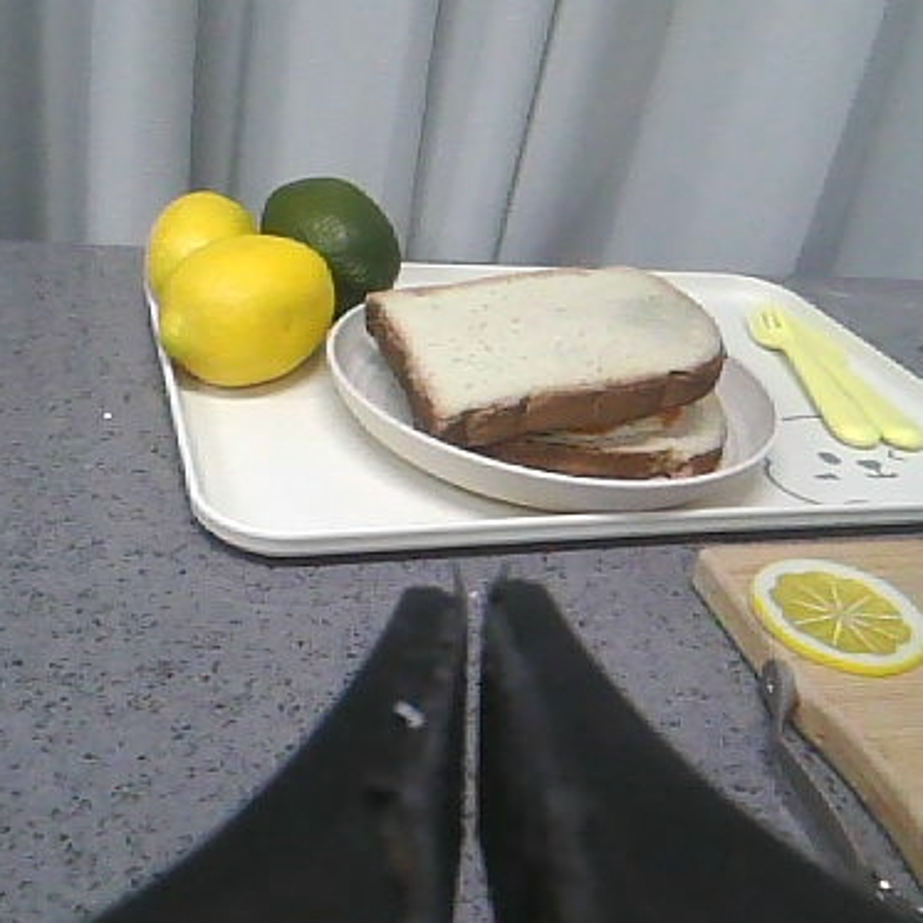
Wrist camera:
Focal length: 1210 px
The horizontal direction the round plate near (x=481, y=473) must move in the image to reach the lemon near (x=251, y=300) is left.
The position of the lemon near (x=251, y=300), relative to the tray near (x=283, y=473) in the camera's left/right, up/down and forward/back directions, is 18 millimetres to the left, 69 millimetres up and 33 millimetres forward.
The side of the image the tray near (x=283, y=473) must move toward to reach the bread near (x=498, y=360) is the right.
